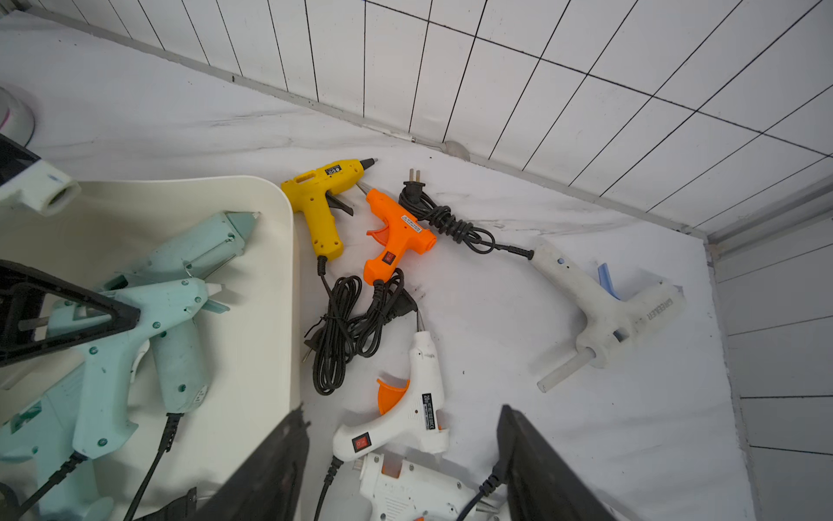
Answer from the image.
After rotating the image a quarter turn to the left, would the larger white glue gun at <620, 321> sit below or above the yellow gun at <313, 189>?
Answer: above
If a strip of tape covers one side edge of the picture far enough to hide the larger white glue gun at <620, 321> but not the yellow gun at <313, 189>, which edge is it on: left or right?
Answer: right
